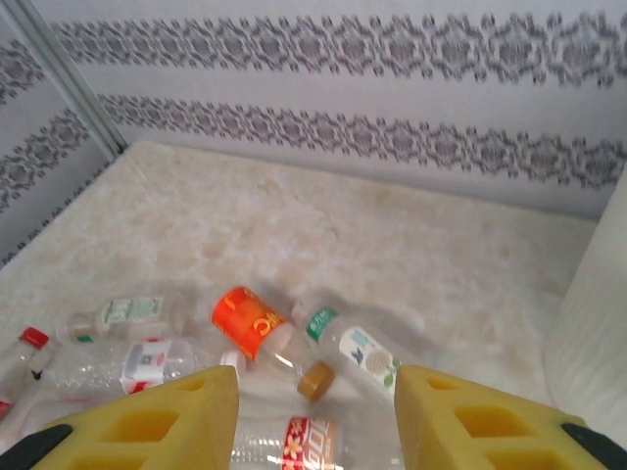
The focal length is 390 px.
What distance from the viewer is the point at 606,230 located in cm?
24.9

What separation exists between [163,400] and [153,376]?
0.370 metres

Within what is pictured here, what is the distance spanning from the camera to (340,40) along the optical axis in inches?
18.44

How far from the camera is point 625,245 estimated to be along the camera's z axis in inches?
8.56

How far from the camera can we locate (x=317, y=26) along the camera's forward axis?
0.467 metres

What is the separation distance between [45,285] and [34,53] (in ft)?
1.351

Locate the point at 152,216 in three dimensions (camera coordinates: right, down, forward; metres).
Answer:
(-0.273, -0.038, 0.650)

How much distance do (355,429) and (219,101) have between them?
52.3cm

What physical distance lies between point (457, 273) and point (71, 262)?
585 mm

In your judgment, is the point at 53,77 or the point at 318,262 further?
the point at 53,77

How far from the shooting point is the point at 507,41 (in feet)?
1.291

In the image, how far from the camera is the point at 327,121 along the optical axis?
1.876 ft

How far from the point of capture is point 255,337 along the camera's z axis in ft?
1.340

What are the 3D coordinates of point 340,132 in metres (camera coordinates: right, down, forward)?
(0.040, -0.159, 0.576)

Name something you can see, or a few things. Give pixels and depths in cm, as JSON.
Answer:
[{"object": "orange-label bottle", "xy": [245, 321], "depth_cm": 42.0}, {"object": "green-label bottle", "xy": [357, 348], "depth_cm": 37.8}]

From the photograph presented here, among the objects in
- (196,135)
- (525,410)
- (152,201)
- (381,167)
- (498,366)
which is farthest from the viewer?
(196,135)

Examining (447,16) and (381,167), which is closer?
(447,16)

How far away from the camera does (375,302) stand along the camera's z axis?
472 mm
